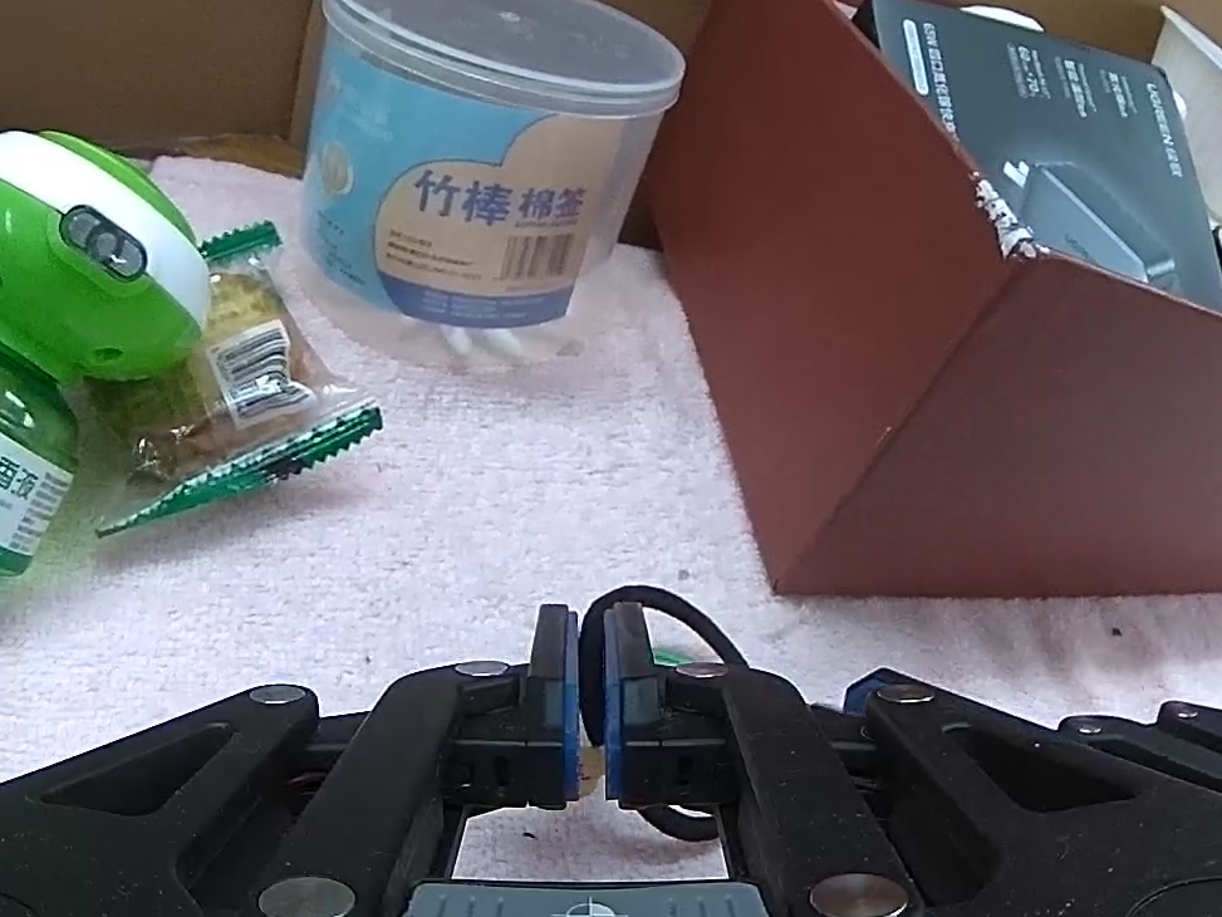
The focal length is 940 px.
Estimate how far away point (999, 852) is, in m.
0.06
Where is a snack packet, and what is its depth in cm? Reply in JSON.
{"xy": [249, 368], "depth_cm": 19.0}
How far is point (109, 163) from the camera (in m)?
0.15
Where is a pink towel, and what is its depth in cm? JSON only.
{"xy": [484, 531], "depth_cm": 20.9}
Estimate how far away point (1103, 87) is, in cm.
21.1
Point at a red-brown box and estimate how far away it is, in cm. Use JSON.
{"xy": [1048, 430], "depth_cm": 18.5}
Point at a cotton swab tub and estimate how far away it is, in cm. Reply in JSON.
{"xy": [470, 153], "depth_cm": 20.1}
